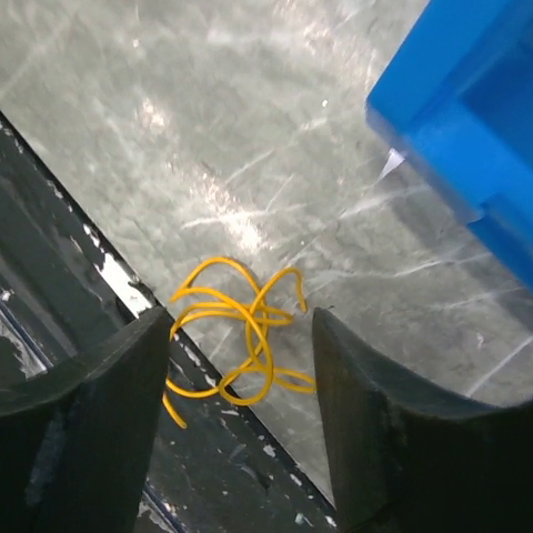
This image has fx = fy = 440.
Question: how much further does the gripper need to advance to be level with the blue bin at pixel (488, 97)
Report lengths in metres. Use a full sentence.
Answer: The forward offset of the blue bin at pixel (488, 97) from the gripper's fingertips along the gripper's pointing direction is 0.059 m.

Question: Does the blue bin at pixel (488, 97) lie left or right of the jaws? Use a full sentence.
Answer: The lateral correction needed for the blue bin at pixel (488, 97) is to the right.

